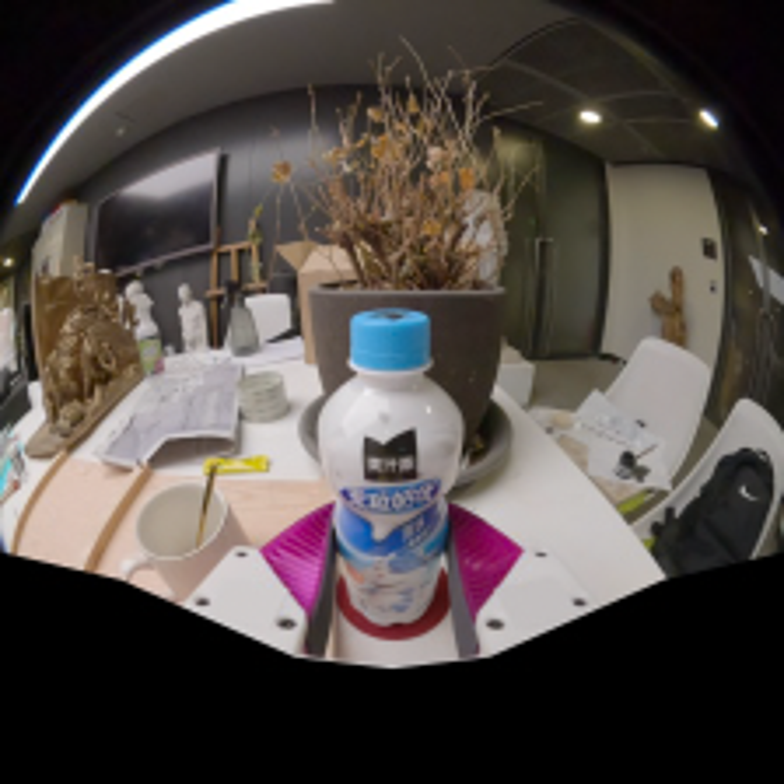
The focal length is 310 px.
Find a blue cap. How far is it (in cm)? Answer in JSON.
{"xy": [390, 337], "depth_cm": 9.5}
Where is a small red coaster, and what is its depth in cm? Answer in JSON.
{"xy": [439, 607], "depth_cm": 18.5}
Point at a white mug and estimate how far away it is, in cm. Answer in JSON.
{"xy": [166, 526], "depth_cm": 17.8}
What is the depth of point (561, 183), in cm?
233.1
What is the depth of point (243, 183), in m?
1.723
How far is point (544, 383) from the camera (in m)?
2.577
